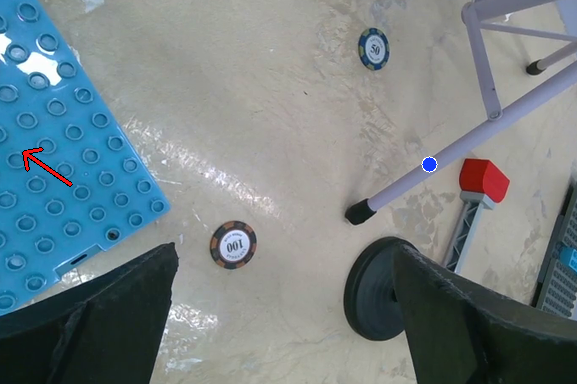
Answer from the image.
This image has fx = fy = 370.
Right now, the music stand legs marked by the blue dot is 208 millimeters from the gripper tips.
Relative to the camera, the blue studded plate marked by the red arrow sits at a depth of 200 millimeters.
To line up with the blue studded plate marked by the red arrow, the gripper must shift left.
